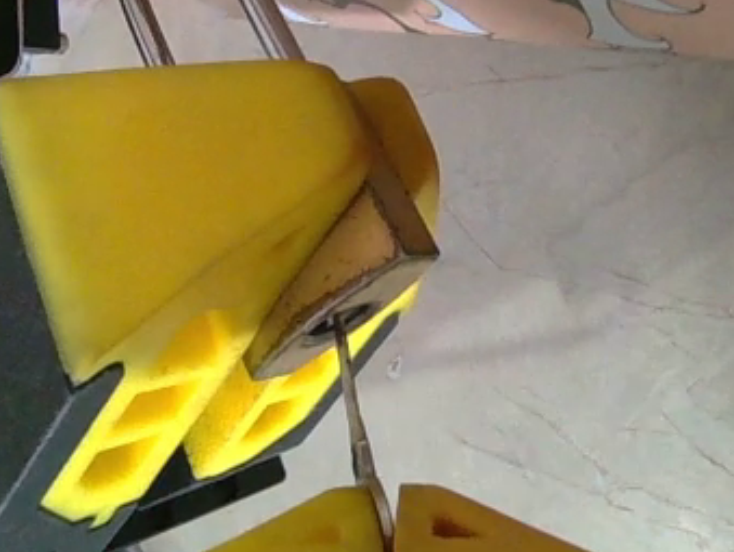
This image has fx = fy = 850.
[request] Point (x=343, y=161) is how far from the camera? Report lengths in centimeters.
[reply] 9.0 centimetres
[request] Point (x=74, y=27) is how far from the camera? Report lengths in centimeters.
[reply] 56.5 centimetres
[request] Point (x=481, y=241) is how far from the camera? Report lengths in centimeters.
[reply] 23.2 centimetres
[request] Point (x=33, y=444) is how far from the camera? Report lengths in centimeters.
[reply] 8.9 centimetres
[request] Point (x=700, y=464) is how far from the camera? Report lengths in centimeters.
[reply] 17.8 centimetres
[request] Point (x=133, y=319) is how far from the camera? Report lengths in centimeters.
[reply] 8.4 centimetres
